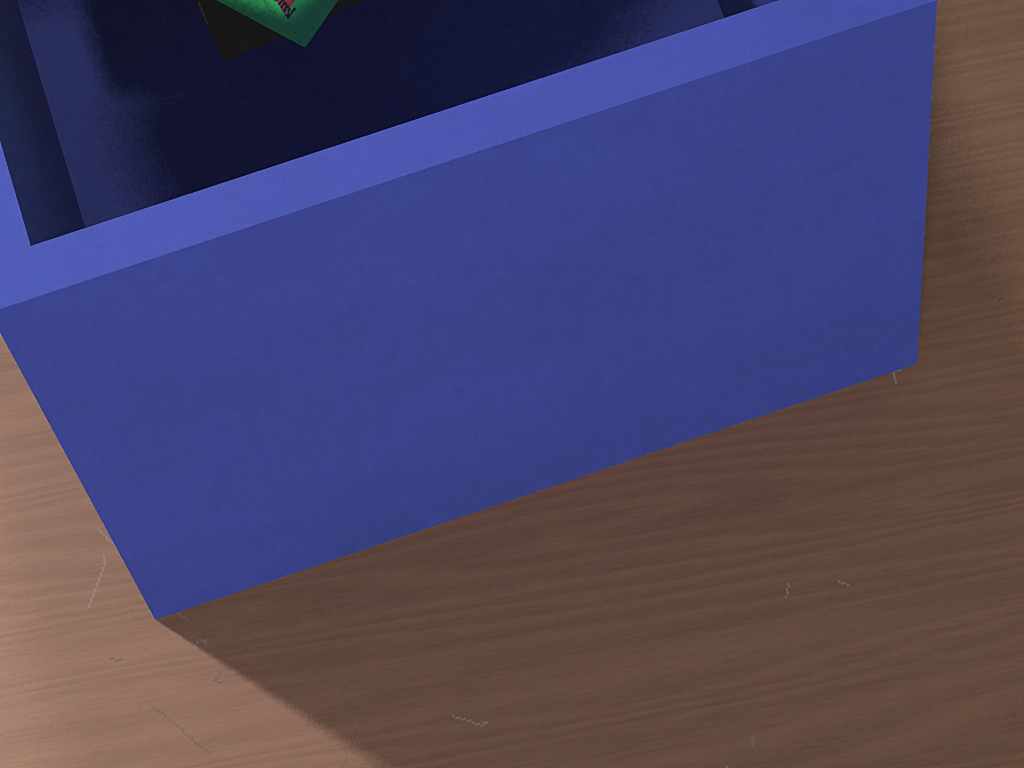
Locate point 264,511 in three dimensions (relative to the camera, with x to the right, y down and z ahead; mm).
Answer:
(-58, 30, 746)

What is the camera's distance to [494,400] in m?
0.73

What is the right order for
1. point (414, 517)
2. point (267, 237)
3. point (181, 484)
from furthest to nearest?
point (414, 517) → point (181, 484) → point (267, 237)

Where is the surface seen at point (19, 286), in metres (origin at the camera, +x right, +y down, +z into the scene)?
(-0.098, -0.019, 0.629)

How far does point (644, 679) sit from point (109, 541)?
139 mm

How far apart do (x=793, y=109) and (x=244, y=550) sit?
7.40 inches

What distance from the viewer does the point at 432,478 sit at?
76.0cm

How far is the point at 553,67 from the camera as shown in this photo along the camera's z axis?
83.4 cm

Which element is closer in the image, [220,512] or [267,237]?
[267,237]

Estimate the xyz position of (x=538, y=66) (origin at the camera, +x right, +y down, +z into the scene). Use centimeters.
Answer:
(0.7, -8.4, 83.4)

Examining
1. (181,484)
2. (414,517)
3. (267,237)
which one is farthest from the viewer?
(414,517)

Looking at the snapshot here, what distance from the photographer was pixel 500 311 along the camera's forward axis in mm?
696

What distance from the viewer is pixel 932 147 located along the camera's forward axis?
32.15 inches

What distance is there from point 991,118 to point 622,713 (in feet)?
0.61

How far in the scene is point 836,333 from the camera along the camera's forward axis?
2.495ft

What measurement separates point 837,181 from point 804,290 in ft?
0.16

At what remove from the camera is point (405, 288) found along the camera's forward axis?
67.3 centimetres

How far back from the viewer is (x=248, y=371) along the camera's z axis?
2.241 ft

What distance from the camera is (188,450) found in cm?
70.7

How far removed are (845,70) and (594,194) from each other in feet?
0.19

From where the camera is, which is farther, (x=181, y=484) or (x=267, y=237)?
(x=181, y=484)

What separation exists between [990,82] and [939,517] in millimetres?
124

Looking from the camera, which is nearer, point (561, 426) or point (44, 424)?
point (561, 426)
